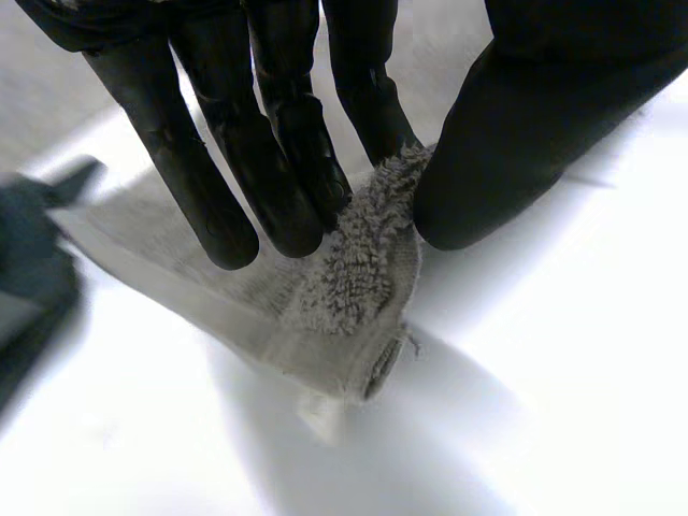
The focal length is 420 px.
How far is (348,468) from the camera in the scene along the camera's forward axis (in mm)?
197

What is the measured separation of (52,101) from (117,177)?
12.23 inches

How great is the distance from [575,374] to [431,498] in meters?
0.09

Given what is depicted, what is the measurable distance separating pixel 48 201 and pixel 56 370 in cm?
19.2

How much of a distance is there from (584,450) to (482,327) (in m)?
0.07

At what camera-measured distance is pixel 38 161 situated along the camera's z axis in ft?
1.95

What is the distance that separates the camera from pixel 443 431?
7.78 inches

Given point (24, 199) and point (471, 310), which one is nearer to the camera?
point (471, 310)

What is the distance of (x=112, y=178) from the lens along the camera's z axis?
42.1 cm

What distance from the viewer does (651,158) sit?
26.4 cm

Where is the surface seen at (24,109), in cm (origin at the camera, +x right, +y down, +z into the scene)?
(-45.1, -21.5, 58.8)

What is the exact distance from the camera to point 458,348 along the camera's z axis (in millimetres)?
219

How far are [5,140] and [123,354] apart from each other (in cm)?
52.6

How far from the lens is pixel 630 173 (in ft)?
0.86

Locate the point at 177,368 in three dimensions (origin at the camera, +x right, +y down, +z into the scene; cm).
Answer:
(-9.7, 6.2, 24.5)

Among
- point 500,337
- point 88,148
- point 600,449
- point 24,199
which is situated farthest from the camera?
point 88,148

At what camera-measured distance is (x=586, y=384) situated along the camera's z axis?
7.73 inches

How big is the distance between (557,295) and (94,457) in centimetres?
26.1

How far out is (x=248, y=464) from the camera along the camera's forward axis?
207 millimetres

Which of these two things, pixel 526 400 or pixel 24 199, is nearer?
pixel 526 400

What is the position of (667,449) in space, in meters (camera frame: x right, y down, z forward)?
(0.135, 0.079, 0.176)

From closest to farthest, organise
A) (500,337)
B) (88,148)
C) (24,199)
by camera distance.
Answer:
(500,337) < (24,199) < (88,148)
